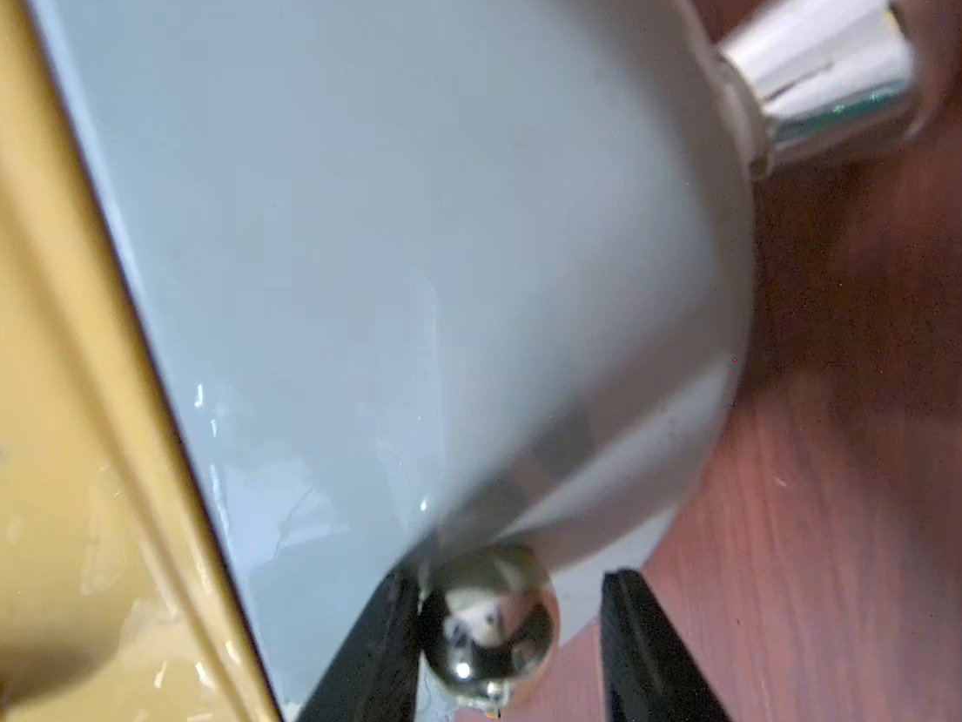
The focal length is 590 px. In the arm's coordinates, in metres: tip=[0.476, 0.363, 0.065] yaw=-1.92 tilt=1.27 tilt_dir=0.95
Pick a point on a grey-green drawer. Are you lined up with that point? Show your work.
Grey-green drawer: pixel (385, 170)
Spot straight below the gripper: (521, 611)
Error right in the image ≈ 0.021 m (measured parallel to the ground, though from here the point appears left of the landing spot)
Error up in the image ≈ 0.066 m
Image right, in the arm's axes = (cos(yaw), sin(yaw)) = (cos(-1.92), sin(-1.92)) = (-0.342, -0.940)
Image up, in the arm's axes = (-sin(yaw), cos(yaw)) = (0.940, -0.342)
Move = error right × image right + error up × image up = 0.021 × (-0.342, -0.940) + 0.066 × (0.940, -0.342) = (0.055, -0.042) m
Goal = tip + move = (0.476, 0.363) + (0.055, -0.042) = (0.531, 0.321) m
Length of the move = √(0.055² + (-0.042)²) = 0.069 m
Lined up (within 0.02 m)? 0.069 ≥ 0.02, so no
